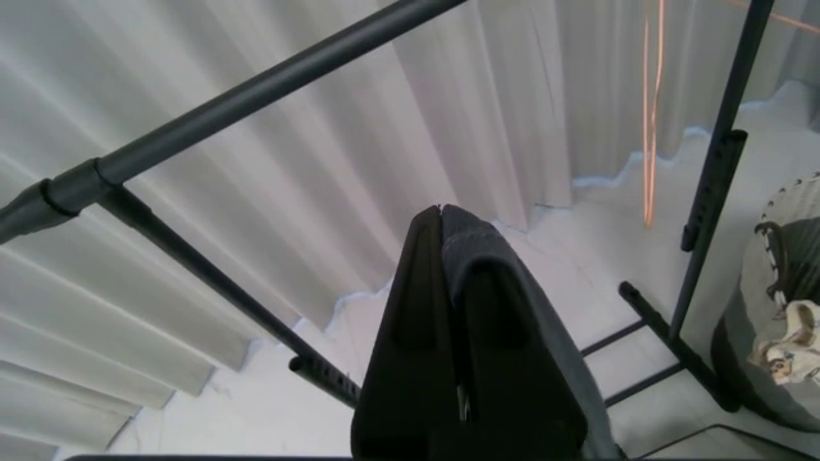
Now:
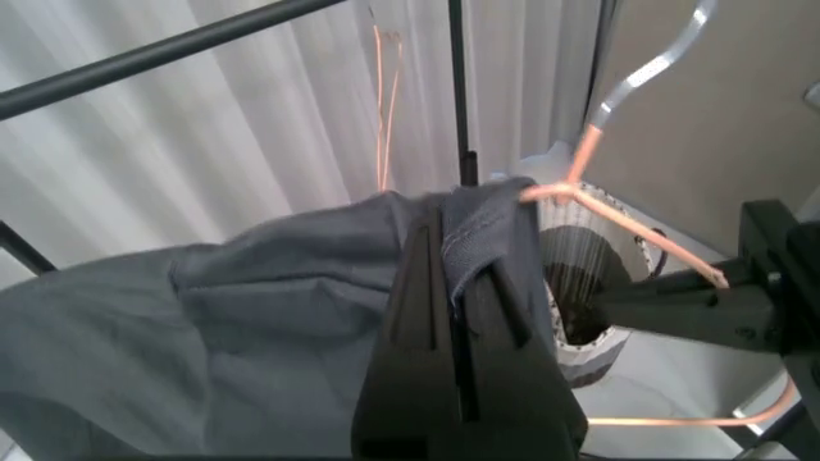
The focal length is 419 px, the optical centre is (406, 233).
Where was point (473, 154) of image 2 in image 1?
[740, 135]
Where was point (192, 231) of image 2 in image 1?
[348, 202]
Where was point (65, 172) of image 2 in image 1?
[235, 147]
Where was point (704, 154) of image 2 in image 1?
out of view
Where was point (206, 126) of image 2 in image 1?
[366, 91]
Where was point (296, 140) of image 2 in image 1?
[459, 101]
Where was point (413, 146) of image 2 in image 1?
[593, 101]
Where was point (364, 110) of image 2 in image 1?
[541, 61]
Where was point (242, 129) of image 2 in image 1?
[403, 93]
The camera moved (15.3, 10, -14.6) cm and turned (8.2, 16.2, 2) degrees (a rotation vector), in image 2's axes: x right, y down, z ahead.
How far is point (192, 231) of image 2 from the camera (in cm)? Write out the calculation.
In image 1: (348, 202)
Lens distortion: small
Without the rotation = (348, 202) rotated by (-8.2, -16.2, -2) degrees = (218, 267)
Shift in y = 267 - 231 = 36 px
Pixels from centre = 267 - 233 = 34 px
Depth = (focal length * move down - pixels from centre * move ahead) / shift = (419 * 10 - 34 * (-14.6)) / 36 = (4190 - (-496.4)) / 36 = 4686.4 / 36 = 130.2 cm
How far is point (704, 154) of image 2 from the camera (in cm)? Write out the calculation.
In image 1: out of view, so can't triangulate
Depth by eye ≈ 138.4 cm
